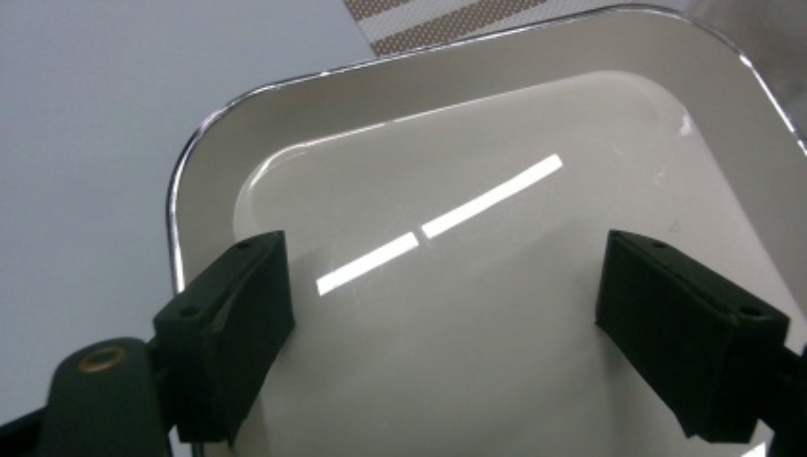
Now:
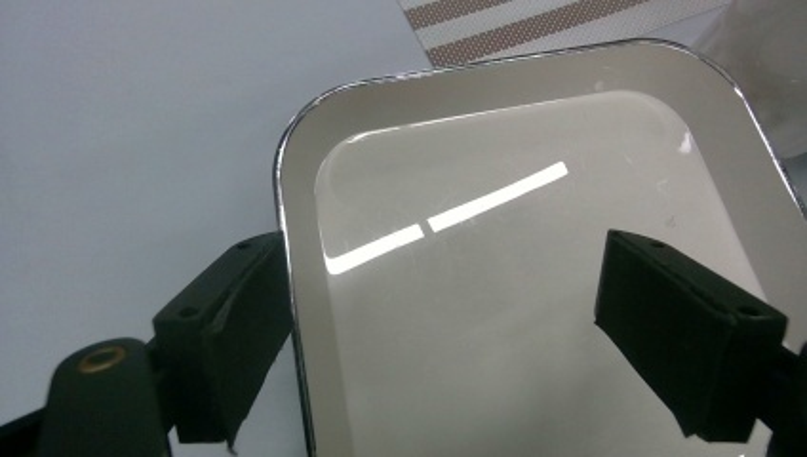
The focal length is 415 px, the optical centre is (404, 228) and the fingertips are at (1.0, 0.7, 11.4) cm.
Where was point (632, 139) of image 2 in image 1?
[621, 128]
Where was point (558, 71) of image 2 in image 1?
[525, 52]
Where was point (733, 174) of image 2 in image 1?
[745, 160]
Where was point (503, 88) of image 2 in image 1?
[461, 77]
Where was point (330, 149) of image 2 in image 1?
[251, 170]
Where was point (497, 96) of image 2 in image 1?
[457, 87]
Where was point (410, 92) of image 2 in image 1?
[343, 91]
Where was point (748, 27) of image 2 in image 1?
out of view
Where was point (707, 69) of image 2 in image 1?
[703, 36]
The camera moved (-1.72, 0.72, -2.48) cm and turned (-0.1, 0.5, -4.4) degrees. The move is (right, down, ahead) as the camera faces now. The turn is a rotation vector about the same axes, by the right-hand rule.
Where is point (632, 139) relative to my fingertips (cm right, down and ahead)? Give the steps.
In image 1: (621, 128)
Lens distortion: small
Corrected for the turn = (621, 128) rotated by (0.1, -0.5, 4.4) degrees = (624, 144)
Shift in x = 624 - 632 = -8 px, too small to triangulate
Depth by eye ~ 15.4 cm
Right of the camera = (x - centre x) * depth / focal length = (632 - 404) * 15.4 / 415 = 8.5 cm
Down from the camera = (y - centre y) * depth / focal length = (139 - 228) * 15.4 / 415 = -3.3 cm
From the fingertips = (right, down, depth) - fingertips = (8.5, -3.3, 15.4) - (1.0, 0.7, 11.4) = (7.5, -4.0, 4.0) cm
Between the fingers? no
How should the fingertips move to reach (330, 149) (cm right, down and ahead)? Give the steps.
In image 1: (251, 170)
Lens distortion: small
Corrected for the turn = (251, 170) rotated by (0.1, -0.5, 4.4) degrees = (252, 157)
Shift in x = 252 - 330 = -78 px
Pixels from centre = 252 - 404 = -152 px
Depth = (focal length * move right - pixels from centre * move ahead) / shift = (415 * (-1.72) - (-152) * (-2.48)) / (-78) = (-713.8 - 376.96) / (-78) = -1090.76 / (-78) = 14.0 cm
Right of the camera = (x - centre x) * depth / focal length = (330 - 404) * 14.0 / 415 = -2.5 cm
Down from the camera = (y - centre y) * depth / focal length = (149 - 228) * 14.0 / 415 = -2.7 cm
From the fingertips = (right, down, depth) - fingertips = (-2.5, -2.7, 14.0) - (1.0, 0.7, 11.4) = (-3.5, -3.4, 2.6) cm
Between the fingers? no
